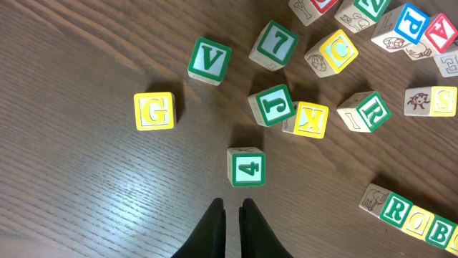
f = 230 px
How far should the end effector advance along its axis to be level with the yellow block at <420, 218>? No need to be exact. Close to 10 centimeters.
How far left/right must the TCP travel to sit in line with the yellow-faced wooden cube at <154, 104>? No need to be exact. Approximately 6 centimeters left.
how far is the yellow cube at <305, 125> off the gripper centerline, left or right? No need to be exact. About 7 centimeters right, I think.
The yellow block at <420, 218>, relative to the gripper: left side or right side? Right.
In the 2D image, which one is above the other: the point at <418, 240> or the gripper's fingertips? The gripper's fingertips appear above the point at <418, 240> in the 2D image.
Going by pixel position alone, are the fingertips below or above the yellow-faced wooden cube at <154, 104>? The fingertips appear below the yellow-faced wooden cube at <154, 104> in the photo.
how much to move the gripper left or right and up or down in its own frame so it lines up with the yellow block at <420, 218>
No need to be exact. Move the gripper 20 centimeters right and 12 centimeters down.
